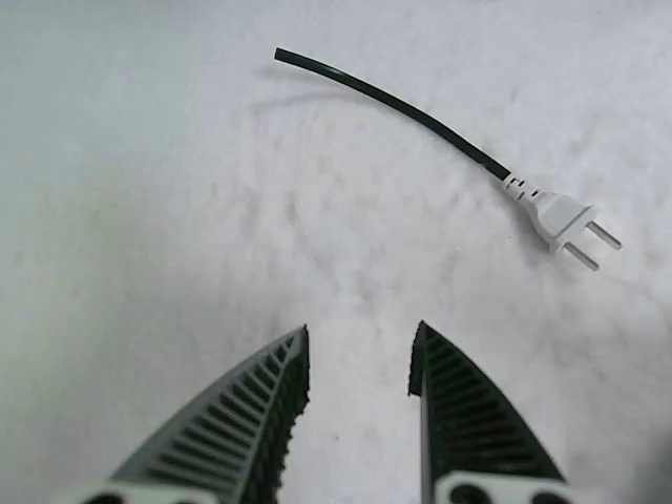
(1) Is pixel column 37, row 84 more than 0.58 m from where the picture was taken? Write 1 for yes and 0 for no.
Solution: 0
(2) Distance of pixel column 236, row 480 from the lens? Roughly is fine.
Solution: 0.08 m
(3) depth check: pixel column 607, row 92 vs pixel column 393, row 419, which is farther
Solution: pixel column 607, row 92
(4) Report the point-to-point distance between pixel column 236, row 480 and pixel column 23, row 418. Roughly is fine.
Solution: 0.19 m
(5) Quick one: depth of pixel column 187, row 307? Roughly is fine.
Solution: 0.22 m
